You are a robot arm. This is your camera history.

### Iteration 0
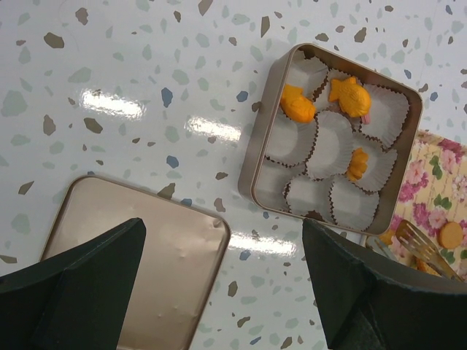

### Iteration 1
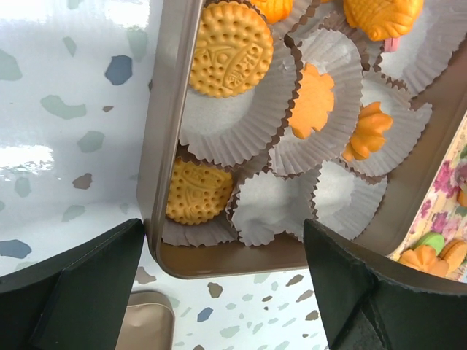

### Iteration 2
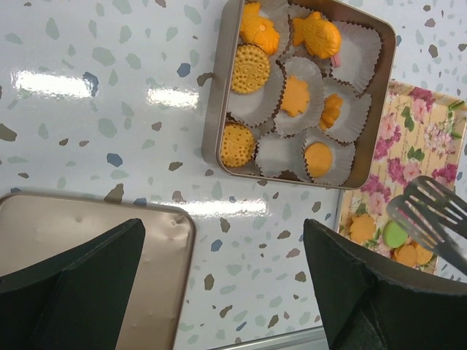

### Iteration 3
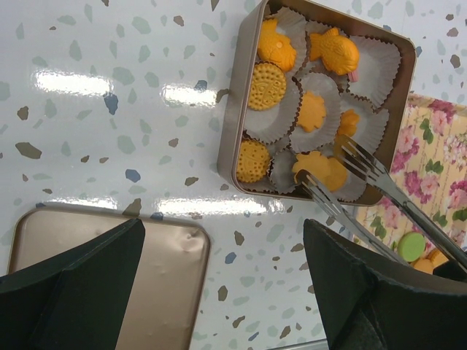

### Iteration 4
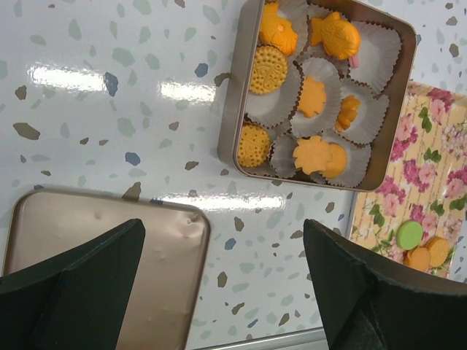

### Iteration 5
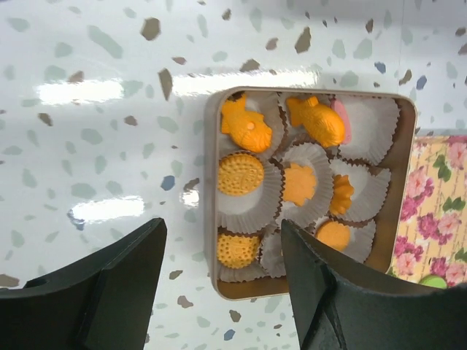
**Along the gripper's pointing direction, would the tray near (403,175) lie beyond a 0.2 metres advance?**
No.

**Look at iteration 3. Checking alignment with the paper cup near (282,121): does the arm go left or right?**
Right.

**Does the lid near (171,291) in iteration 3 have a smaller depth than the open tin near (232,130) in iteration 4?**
No.

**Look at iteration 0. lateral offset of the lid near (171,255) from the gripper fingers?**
Left: 0.069 metres.

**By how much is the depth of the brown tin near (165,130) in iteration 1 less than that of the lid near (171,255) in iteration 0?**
0.223 metres.

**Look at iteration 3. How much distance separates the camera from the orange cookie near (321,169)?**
0.305 metres.

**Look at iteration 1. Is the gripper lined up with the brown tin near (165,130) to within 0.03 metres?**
No.

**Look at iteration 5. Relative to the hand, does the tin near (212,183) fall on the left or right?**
Left.

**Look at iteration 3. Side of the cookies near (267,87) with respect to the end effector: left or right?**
Right.

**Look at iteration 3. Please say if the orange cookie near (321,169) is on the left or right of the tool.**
Right.

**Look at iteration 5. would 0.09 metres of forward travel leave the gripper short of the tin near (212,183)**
No.

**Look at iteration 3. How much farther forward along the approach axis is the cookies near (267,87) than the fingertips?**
0.181 metres.

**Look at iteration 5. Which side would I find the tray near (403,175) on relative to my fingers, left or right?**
Right.

